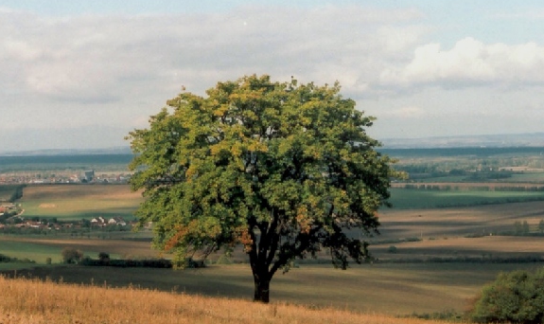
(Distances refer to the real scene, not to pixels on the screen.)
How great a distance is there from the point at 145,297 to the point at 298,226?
45.8 ft

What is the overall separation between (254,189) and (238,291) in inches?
1154

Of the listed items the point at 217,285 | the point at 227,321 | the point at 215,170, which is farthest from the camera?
the point at 217,285

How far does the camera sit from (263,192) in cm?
3961

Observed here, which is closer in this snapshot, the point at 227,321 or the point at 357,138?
the point at 227,321

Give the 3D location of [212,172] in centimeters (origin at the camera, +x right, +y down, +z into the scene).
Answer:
(-297, 54, 3902)

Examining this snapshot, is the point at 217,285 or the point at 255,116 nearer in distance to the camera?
the point at 255,116

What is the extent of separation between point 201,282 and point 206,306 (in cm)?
4301

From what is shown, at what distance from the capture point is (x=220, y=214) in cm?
3882

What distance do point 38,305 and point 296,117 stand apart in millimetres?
21321

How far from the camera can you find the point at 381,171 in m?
43.2

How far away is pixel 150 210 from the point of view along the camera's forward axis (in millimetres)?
41721

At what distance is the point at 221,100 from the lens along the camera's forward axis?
140ft

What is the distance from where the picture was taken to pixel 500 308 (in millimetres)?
48332

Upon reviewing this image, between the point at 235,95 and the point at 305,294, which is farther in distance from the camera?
the point at 305,294

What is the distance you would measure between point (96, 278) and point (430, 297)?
107 ft

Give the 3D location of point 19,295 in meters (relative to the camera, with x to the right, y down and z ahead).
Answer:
(-8.17, 4.30, 25.42)

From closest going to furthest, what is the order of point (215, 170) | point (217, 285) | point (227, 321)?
point (227, 321) → point (215, 170) → point (217, 285)

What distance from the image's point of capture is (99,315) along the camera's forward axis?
23.2m

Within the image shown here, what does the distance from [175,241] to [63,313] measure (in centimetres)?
1693

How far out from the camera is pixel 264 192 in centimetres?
3958

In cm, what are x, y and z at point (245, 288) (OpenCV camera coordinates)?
(-240, 1144, 7114)

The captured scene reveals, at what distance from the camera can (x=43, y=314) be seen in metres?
21.9
